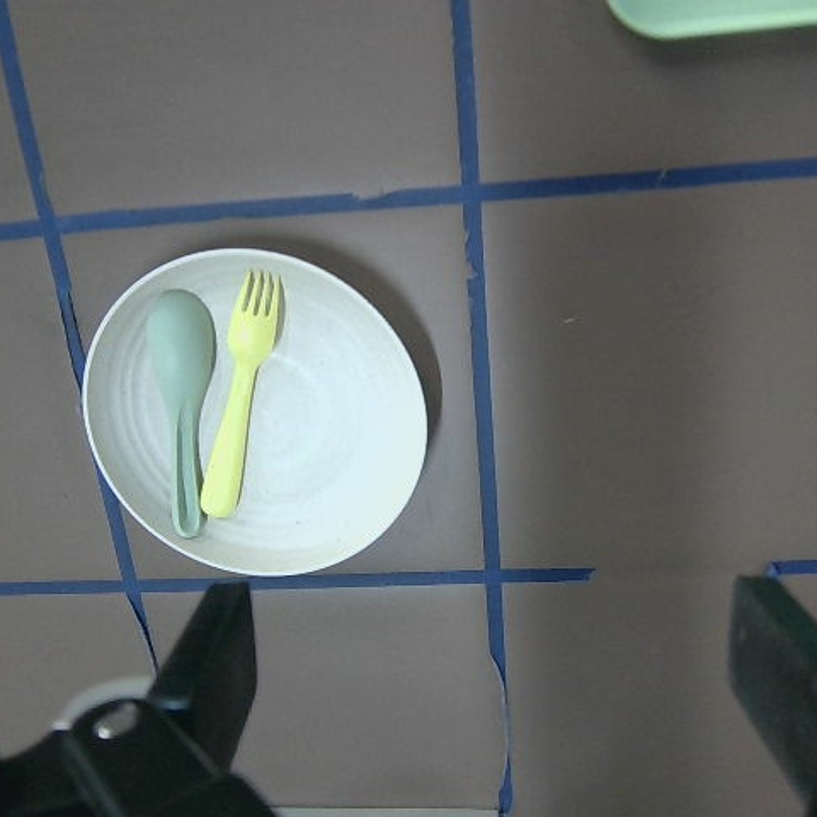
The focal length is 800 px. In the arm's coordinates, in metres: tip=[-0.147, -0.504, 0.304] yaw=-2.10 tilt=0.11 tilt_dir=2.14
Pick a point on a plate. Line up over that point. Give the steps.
Plate: pixel (327, 411)
Going straight down, the gripper lands at: (492, 311)
Offset right in the picture ≈ -0.096 m
Offset up in the picture ≈ -0.060 m
Picture right, in the arm's axes = (cos(yaw), sin(yaw)) = (cos(-2.10), sin(-2.10)) = (-0.505, -0.863)
Picture up, in the arm's axes = (-sin(yaw), cos(yaw)) = (0.863, -0.505)
Move = offset right × picture right + offset up × picture up = -0.096 × (-0.505, -0.863) + (-0.060) × (0.863, -0.505) = (-0.003, 0.113) m
New position = tip + move = (-0.147, -0.504) + (-0.003, 0.113) = (-0.150, -0.391) m
Distance to move = √((-0.003)² + 0.113²) = 0.113 m
Lined up to begin with (within 0.02 m)? 0.113 ≥ 0.02, so no
